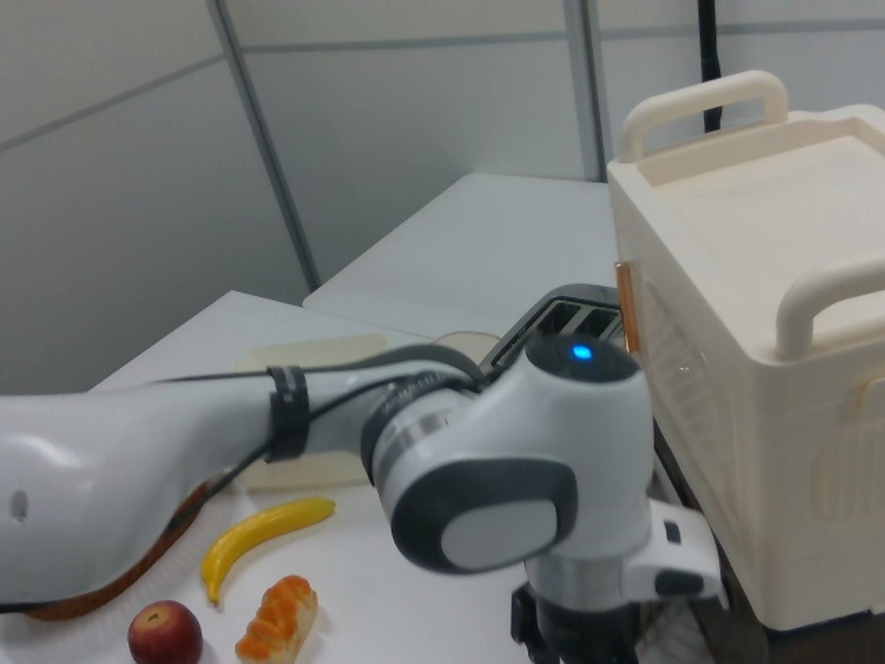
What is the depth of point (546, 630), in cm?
59.9
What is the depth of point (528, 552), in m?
0.496
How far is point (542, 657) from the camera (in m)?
0.661
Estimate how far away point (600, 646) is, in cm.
58.1
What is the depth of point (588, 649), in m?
0.583
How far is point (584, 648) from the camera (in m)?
0.583
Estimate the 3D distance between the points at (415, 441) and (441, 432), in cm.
1.7
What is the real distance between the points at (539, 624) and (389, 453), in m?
0.196
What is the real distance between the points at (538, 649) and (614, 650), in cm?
9.2
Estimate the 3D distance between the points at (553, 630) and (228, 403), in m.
0.276
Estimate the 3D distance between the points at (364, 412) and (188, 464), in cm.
12.4
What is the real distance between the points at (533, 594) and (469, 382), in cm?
20.9
